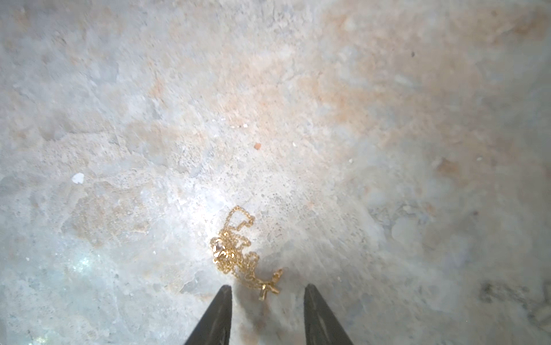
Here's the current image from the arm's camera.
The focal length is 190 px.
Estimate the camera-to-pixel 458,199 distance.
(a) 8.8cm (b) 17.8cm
(a) 8.8cm
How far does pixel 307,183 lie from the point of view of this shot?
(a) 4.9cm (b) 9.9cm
(b) 9.9cm
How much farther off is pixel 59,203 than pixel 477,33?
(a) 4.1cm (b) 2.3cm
(a) 4.1cm
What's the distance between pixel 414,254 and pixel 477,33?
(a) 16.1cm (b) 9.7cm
(b) 9.7cm
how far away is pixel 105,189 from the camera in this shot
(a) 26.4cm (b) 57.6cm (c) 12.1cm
(c) 12.1cm
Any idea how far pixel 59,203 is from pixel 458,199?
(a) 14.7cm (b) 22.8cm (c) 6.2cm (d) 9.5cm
(b) 22.8cm
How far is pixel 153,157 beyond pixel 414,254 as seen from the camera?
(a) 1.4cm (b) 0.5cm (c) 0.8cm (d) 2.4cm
(d) 2.4cm
